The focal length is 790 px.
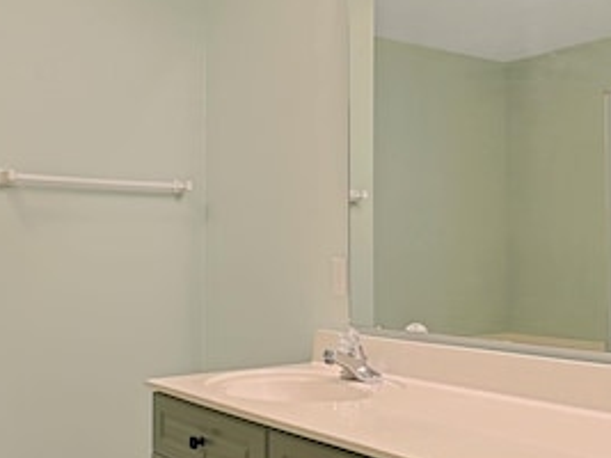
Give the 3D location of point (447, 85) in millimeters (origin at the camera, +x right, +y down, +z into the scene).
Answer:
(387, -384, 2114)

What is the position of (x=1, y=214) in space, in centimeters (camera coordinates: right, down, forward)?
(-98, -4, 276)

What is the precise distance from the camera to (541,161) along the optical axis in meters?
1.82

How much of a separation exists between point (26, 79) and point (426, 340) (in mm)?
1646

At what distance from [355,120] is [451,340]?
2.38ft

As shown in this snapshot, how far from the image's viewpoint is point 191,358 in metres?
3.13

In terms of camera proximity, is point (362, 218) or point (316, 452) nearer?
point (316, 452)

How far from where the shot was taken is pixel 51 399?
2825 millimetres

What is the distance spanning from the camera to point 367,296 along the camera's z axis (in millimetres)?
2308

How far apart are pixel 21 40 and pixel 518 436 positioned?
2.16 meters

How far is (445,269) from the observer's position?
82.4 inches

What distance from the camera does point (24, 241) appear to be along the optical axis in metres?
2.80

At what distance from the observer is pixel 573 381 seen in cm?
163

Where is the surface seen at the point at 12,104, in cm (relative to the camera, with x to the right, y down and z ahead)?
(-95, -41, 279)

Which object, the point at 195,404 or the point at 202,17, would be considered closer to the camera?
the point at 195,404

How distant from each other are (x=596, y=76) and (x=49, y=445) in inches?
85.1

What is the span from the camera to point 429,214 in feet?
7.08

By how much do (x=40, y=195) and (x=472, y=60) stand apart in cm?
158

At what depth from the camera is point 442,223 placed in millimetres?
2117

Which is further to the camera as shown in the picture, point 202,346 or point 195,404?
point 202,346

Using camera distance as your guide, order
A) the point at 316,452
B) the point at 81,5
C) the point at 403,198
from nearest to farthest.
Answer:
1. the point at 316,452
2. the point at 403,198
3. the point at 81,5

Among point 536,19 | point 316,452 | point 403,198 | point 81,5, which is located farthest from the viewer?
point 81,5

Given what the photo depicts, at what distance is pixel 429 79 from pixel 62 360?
5.28 ft
